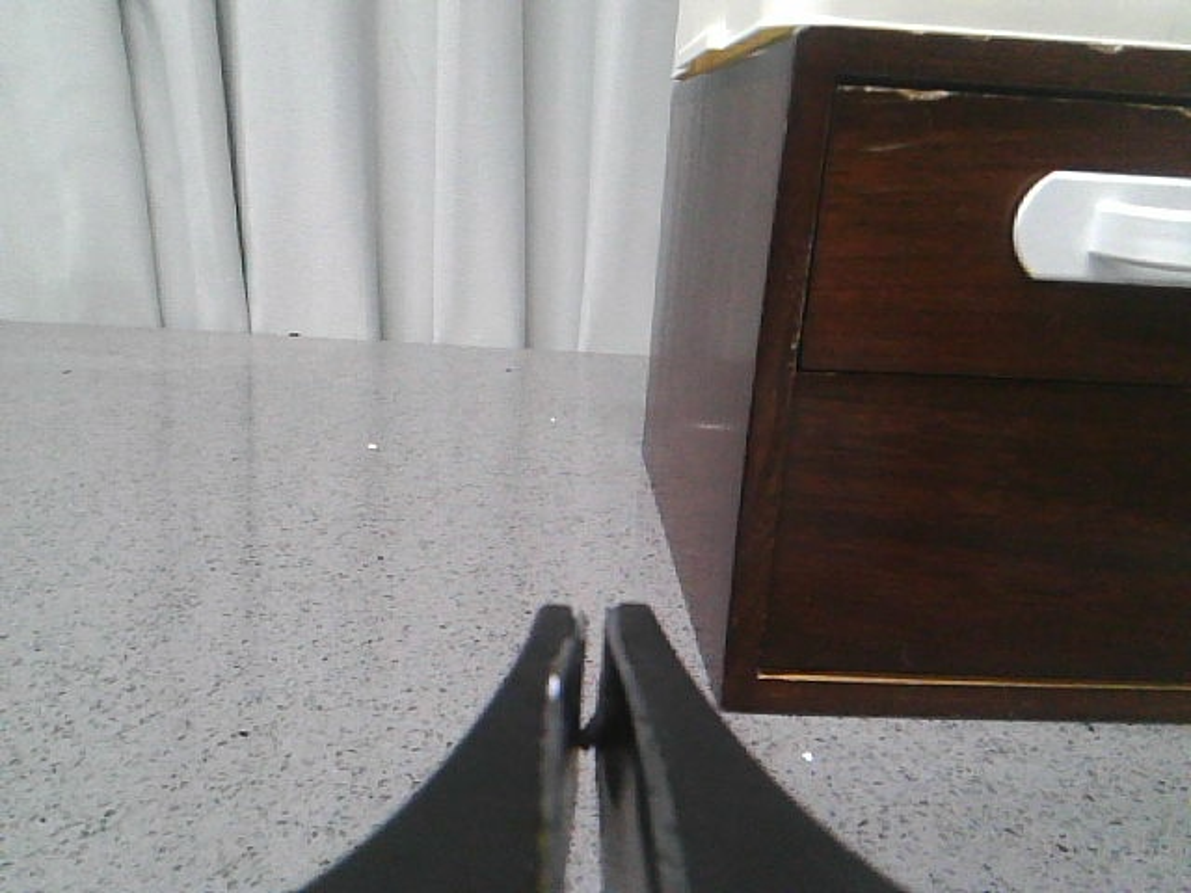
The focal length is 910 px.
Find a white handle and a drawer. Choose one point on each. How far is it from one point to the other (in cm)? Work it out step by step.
White handle: at (1085, 227), depth: about 25.7 cm
Drawer: at (920, 287), depth: about 26.4 cm
Gap in the image plane: about 4.6 cm
Depth gap = 26.4 - 25.7 = 0.7 cm
Distance = sqrt(gap in the image plane^2 + depth gap^2) = sqrt(4.6^2 + 0.7^2) = 4.7 cm
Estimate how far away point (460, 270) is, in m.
0.75
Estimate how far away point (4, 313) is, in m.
0.76
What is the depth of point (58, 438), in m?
0.51
